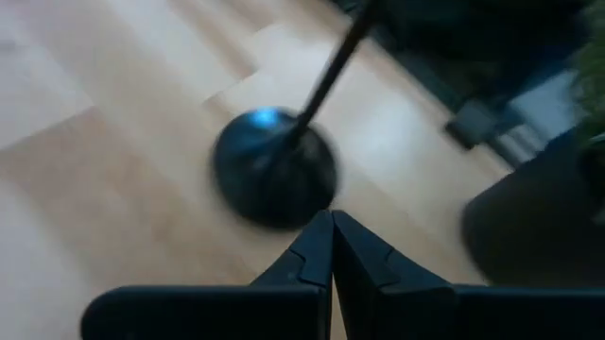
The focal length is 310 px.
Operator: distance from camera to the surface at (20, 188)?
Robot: 13.1 cm.
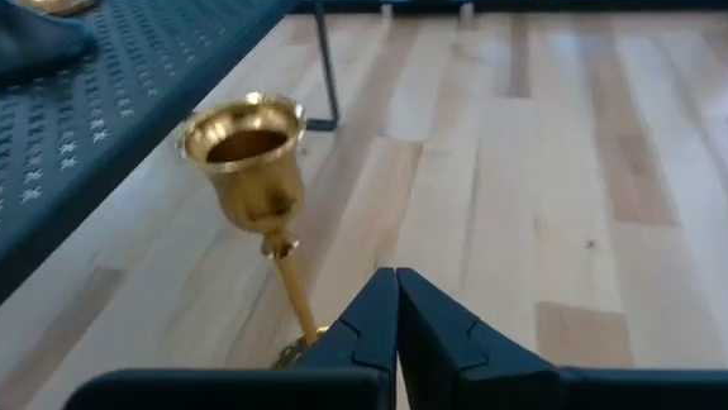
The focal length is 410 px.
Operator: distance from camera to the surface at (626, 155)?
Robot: 38.1 cm.
